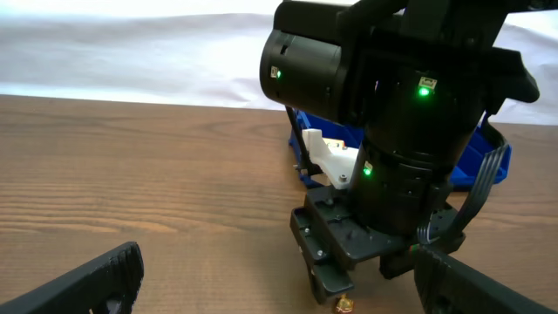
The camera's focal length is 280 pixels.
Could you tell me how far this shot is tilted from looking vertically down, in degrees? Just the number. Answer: 58
